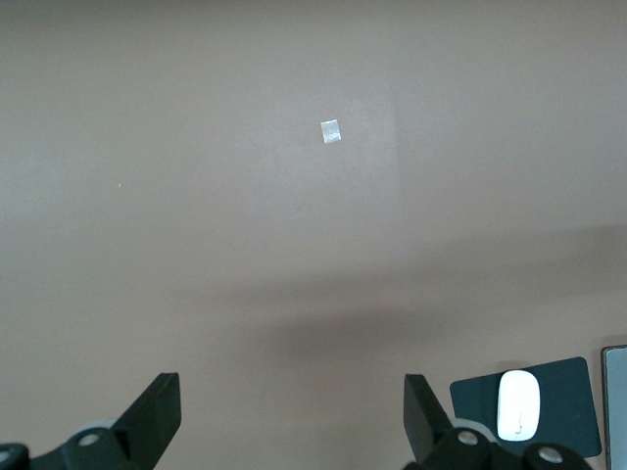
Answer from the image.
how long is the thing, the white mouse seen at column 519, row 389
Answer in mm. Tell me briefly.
Probably 107 mm.

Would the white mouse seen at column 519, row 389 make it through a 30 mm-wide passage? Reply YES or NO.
NO

